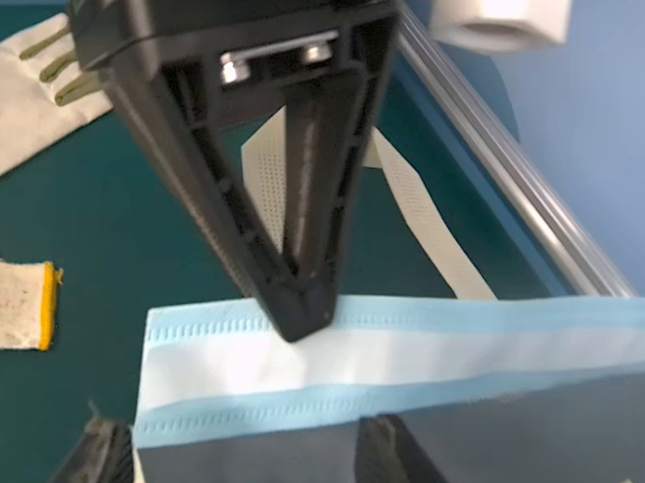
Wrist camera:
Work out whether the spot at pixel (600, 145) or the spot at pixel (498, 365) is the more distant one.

spot at pixel (600, 145)

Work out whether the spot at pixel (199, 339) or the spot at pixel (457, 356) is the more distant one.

spot at pixel (457, 356)

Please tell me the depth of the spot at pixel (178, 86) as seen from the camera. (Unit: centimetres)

10.5

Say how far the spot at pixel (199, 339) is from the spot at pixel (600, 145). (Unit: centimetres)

55.6

